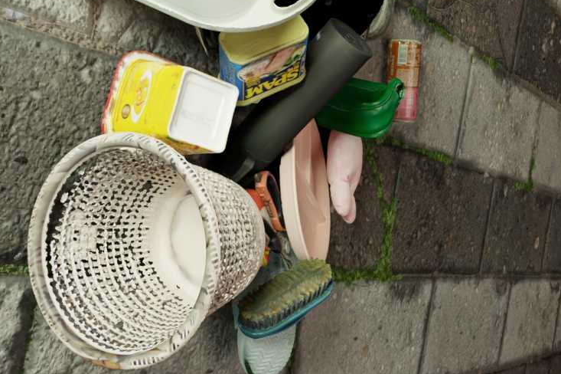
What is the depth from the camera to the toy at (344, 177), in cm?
111.3
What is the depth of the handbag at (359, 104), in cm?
107.5
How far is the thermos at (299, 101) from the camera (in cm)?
87.7
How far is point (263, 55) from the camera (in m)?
0.760
